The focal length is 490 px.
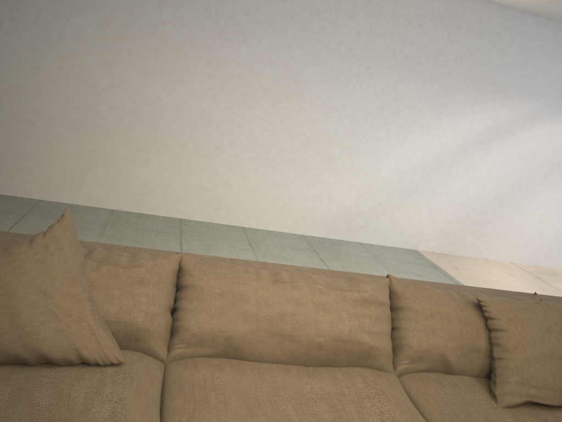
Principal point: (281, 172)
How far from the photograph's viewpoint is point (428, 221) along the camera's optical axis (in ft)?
16.2

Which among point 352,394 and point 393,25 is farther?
point 393,25

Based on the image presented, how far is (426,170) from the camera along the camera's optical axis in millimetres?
4815

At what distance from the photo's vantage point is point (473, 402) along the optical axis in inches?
63.8

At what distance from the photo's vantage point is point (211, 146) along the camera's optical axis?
4325mm

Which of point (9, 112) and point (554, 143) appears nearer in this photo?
point (9, 112)

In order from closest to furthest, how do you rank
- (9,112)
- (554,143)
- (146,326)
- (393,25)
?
(146,326) → (9,112) → (393,25) → (554,143)

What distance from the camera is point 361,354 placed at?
1.65m

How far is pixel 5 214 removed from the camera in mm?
3598

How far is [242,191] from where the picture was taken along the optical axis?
14.6ft

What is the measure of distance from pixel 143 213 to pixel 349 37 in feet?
7.98

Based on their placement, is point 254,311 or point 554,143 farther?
point 554,143

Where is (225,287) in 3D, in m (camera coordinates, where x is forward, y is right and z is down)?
(1.60, -0.18, 0.38)

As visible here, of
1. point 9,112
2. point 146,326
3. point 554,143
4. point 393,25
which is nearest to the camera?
point 146,326

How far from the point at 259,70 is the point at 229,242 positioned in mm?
1516

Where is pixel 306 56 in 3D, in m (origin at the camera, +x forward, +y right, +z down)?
(4.35, 0.23, -1.04)

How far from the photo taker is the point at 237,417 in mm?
1302

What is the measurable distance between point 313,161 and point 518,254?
8.42ft

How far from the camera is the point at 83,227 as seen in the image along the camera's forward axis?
3.66m

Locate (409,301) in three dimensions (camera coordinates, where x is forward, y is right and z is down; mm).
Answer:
(1781, 473, 474)

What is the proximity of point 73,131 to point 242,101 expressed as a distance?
1.44 meters

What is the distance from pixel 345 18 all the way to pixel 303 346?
3413 mm

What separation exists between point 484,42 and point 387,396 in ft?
13.3
